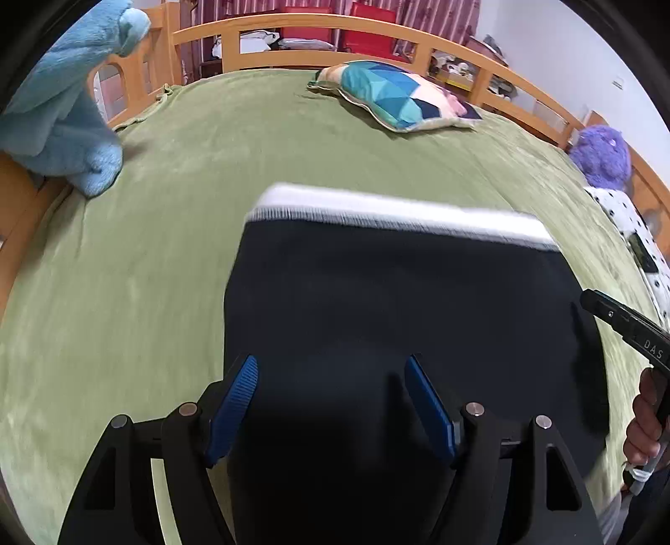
[request] Point to the green bed cover. Write "unknown" for anything that's not in the picture.
[reply] 126,260
[request] Can you tell me whether the patterned pillow or the spot at pixel 365,422 is closer to the camera? Write "unknown" for anything that's not in the picture.
[reply] the spot at pixel 365,422
